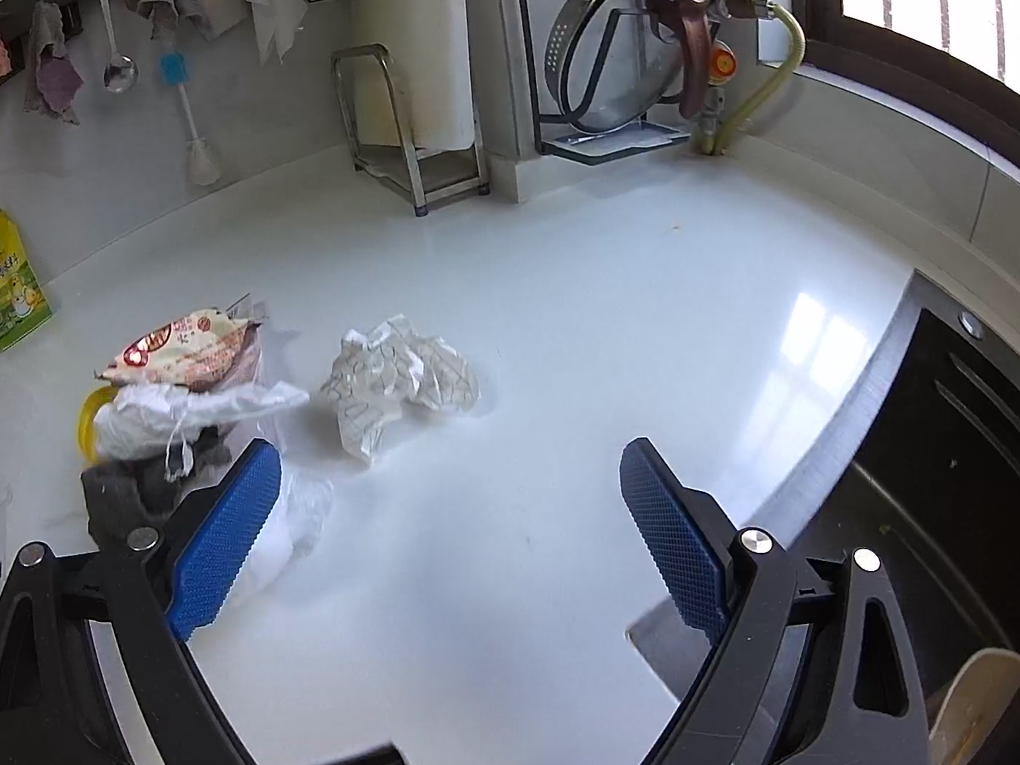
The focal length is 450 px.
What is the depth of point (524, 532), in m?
0.17
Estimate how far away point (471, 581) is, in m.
0.16
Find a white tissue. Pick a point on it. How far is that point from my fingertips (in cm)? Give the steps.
Where the fingertips would meet: at (454, 455), depth ≈ 12.9 cm
White tissue: at (389, 366), depth ≈ 20.6 cm
Ahead = object depth − fingertip depth = 20.6 − 12.9 = 7.7 cm
Right of the fingertips ≈ -3.0 cm
Down from the fingertips ≈ -2.1 cm
Distance = √(ahead² + right² + down²) = √(7.7² + (-3.0)² + (-2.1)²) = 8.5 cm
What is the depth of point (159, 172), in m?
0.46
